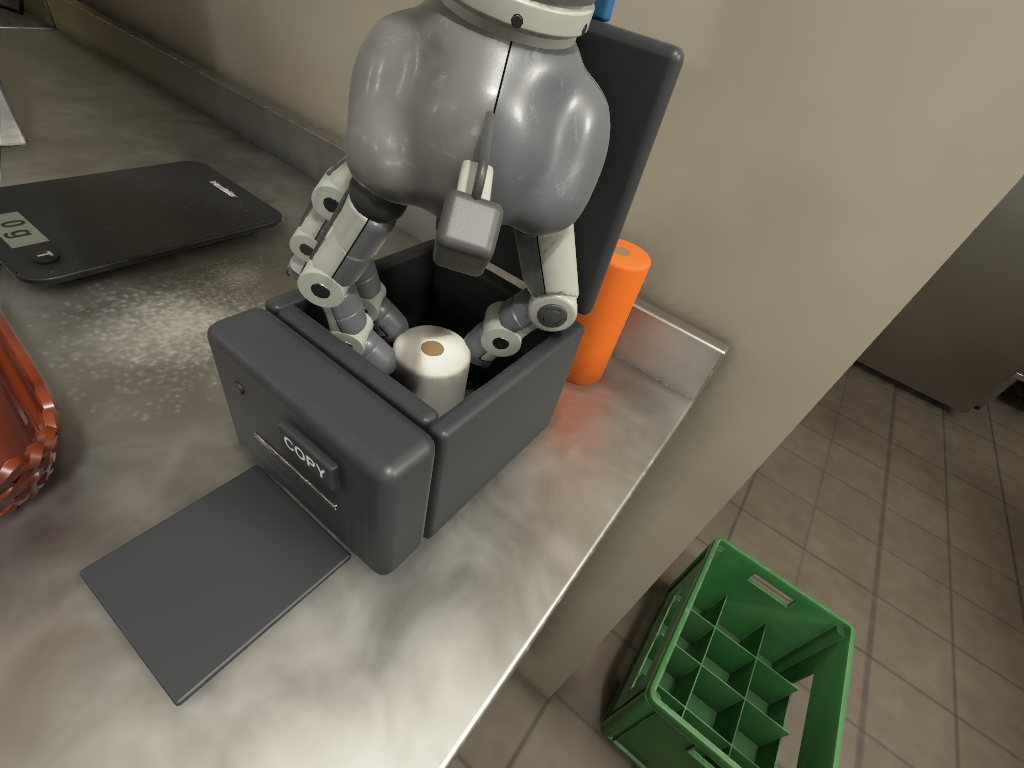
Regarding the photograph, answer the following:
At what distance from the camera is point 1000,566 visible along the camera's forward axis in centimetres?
151.5

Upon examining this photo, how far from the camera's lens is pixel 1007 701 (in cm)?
119.2

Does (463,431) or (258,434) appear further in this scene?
(258,434)

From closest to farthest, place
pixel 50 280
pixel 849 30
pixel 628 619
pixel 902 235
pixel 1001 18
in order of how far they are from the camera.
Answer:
pixel 1001 18
pixel 849 30
pixel 902 235
pixel 50 280
pixel 628 619

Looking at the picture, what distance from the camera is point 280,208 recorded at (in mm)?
545

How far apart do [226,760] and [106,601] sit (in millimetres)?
97

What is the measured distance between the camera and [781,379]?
39.7cm

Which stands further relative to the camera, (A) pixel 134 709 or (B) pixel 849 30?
(B) pixel 849 30

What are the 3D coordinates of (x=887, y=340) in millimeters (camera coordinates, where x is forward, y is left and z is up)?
(2091, -1650, 191)

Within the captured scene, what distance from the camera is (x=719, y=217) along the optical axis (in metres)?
0.367

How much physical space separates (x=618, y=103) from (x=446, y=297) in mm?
183

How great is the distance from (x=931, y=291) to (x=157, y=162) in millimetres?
2519

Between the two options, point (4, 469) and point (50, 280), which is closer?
point (4, 469)

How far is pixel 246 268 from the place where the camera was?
0.451 metres

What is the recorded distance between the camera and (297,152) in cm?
60.8

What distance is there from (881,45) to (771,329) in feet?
0.612

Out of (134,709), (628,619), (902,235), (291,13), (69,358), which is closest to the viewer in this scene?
(134,709)

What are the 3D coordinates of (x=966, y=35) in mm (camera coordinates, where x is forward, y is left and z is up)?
(255, -243, 187)

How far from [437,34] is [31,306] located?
39.7cm

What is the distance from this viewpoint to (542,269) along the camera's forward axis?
251 millimetres

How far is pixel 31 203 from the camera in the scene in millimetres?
427

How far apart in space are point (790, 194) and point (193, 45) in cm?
78.9

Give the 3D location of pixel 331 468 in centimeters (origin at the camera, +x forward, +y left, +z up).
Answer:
(21.7, 8.2, -3.8)
